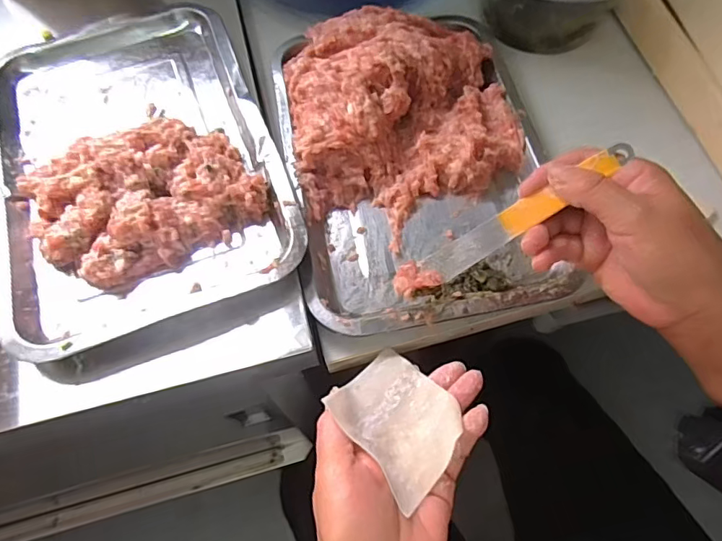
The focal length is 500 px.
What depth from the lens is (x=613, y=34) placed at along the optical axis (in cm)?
49.2

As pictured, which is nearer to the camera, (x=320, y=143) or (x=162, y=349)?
(x=162, y=349)

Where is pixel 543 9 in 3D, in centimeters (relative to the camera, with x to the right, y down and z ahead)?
(15.9, -22.6, 42.6)

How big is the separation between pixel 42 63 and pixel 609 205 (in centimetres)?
46.6

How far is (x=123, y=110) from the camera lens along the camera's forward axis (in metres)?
0.427

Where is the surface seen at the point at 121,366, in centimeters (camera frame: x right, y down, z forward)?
(-15.4, 6.2, 32.9)

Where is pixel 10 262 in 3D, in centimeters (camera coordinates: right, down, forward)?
(-23.9, -0.5, 35.2)

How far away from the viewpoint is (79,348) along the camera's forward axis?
31.7 centimetres

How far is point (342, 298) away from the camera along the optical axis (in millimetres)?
367

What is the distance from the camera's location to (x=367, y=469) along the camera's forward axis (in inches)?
11.02

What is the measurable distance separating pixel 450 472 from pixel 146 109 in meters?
0.370

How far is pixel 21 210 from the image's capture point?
0.378 m

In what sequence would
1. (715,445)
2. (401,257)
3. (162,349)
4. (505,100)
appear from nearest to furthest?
(715,445)
(162,349)
(401,257)
(505,100)

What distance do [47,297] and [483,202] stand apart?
32.6 cm

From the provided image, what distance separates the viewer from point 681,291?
259mm

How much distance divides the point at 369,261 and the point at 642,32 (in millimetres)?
342

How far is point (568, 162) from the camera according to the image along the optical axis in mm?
297

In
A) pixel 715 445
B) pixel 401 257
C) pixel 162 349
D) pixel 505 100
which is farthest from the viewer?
pixel 505 100

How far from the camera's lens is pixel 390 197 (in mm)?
399

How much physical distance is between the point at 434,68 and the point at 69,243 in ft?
1.021

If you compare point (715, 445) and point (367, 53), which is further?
point (367, 53)

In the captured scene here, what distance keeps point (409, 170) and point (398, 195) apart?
0.027m
